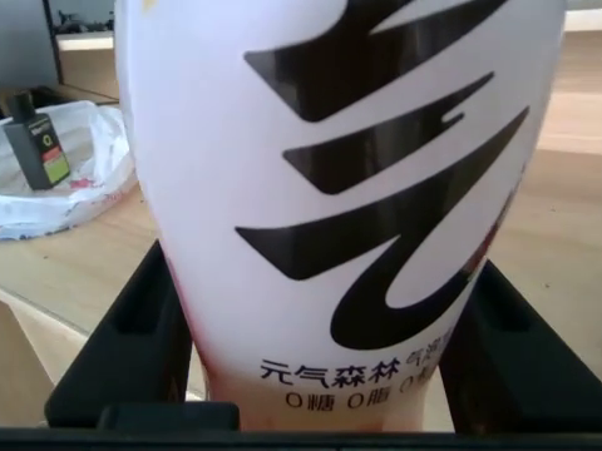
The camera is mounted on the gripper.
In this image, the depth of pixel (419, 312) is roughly 71mm.
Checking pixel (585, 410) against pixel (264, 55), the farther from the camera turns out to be pixel (585, 410).
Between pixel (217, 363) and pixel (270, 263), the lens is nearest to pixel (270, 263).
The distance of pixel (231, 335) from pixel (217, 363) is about 13mm.
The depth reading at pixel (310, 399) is 79mm.
